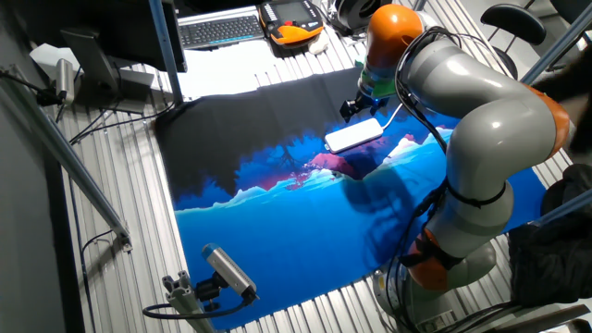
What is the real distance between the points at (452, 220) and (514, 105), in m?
0.271
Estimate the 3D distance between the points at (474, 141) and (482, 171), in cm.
5.7
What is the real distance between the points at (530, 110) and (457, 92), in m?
0.146
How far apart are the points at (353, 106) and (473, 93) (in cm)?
49.2
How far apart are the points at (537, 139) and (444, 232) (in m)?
0.290
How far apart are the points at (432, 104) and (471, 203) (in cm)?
21.4
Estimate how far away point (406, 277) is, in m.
1.006
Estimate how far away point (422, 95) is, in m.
0.875
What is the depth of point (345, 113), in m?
1.263
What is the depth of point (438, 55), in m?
0.852
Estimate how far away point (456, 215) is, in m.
0.867
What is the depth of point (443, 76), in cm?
83.1
